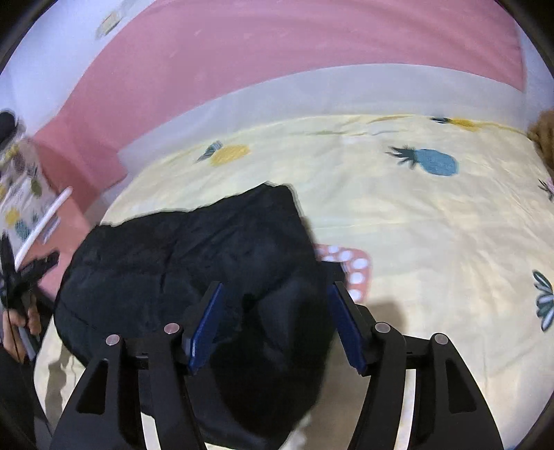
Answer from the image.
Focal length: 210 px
[request] How much further away from here is pixel column 139, row 120 than the bed at column 433, row 222? A rough figure will do.
[reply] 36 cm
[request] depth from camera for pixel column 203, row 196
A rough figure will do.
[reply] 47 cm
[request] Based on this photo, what's the distance between pixel column 362, row 106 and the bed at column 433, row 222? A rough figure will do.
[reply] 42 cm
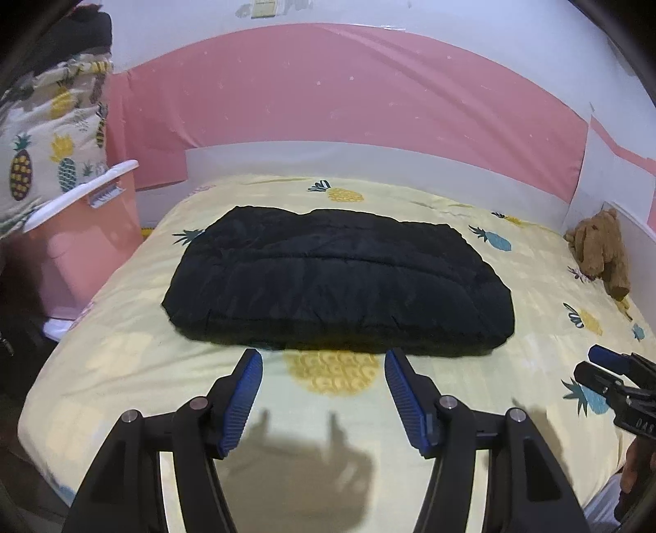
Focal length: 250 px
[request] depth from camera for the yellow pineapple-print bed sheet at column 123, row 361
A rough figure will do.
[reply] 25 cm
[request] Based on this photo, what's the distance between the yellow pineapple-print bed sheet at column 123, row 361 and the black quilted padded garment at column 336, row 283? A rough figure will do.
[reply] 31 cm
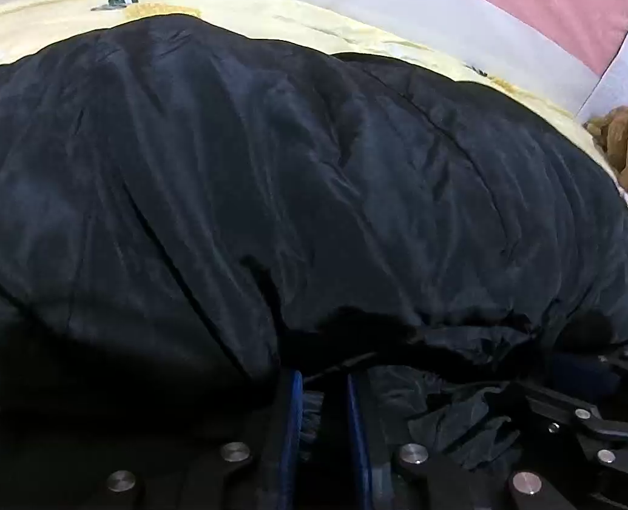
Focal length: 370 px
[request] depth from camera for the large dark navy jacket at column 270, row 176
A rough figure will do.
[reply] 12 cm
[request] Based on this photo, what's the distance between pixel column 411, row 341 and the large dark navy jacket at column 270, row 176? A rough figure will do.
[reply] 7 cm
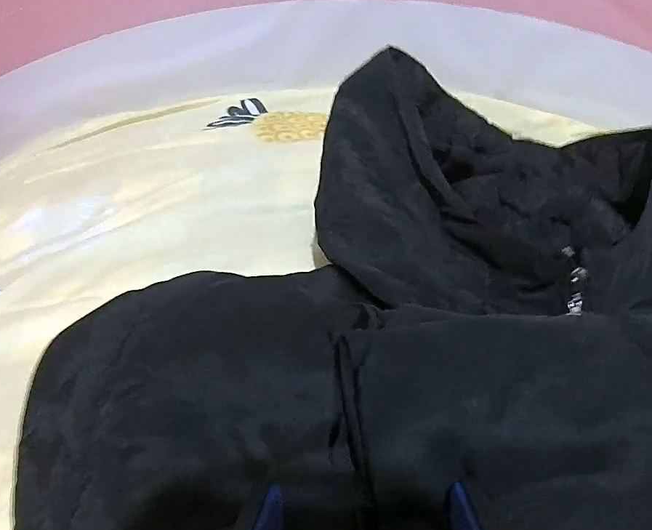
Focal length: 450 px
[request] depth from camera for pixel column 352, row 27
A rough figure will do.
[reply] 55 cm
[request] Based on this photo, what's the distance between pixel column 376, row 461 and the large black hooded jacket at column 519, row 419? A rough figure will do.
[reply] 4 cm
